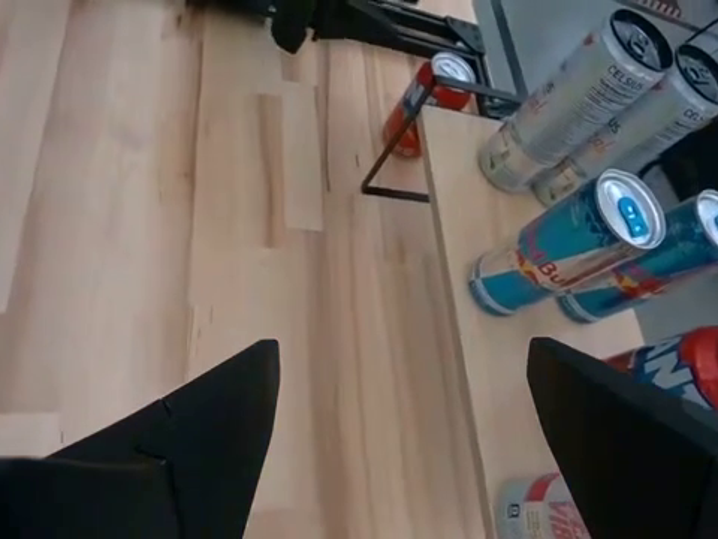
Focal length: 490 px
Does the white can at (539, 515) fall short of being as far from the camera as the red can at (446, 59)?
(a) yes (b) no
a

Suppose the red can at (446, 59) and the white can at (539, 515) traded spots. Would the red can at (446, 59) then be farther from the camera than the white can at (539, 515)?
(a) no (b) yes
a

If y counts upward from the bottom of the image, does min(y of the red can at (446, 59), y of the white can at (539, 515)) equal the y of the red can at (446, 59)?
(a) no (b) yes
a

In top-left-origin pixel coordinates, is the y of the white can at (539, 515) minus the y of the red can at (446, 59) positive or negative?
(a) negative (b) positive
b

If I pad the canvas so the white can at (539, 515) ends up centred, which side needs no padding, left or right?
(a) left (b) right
a

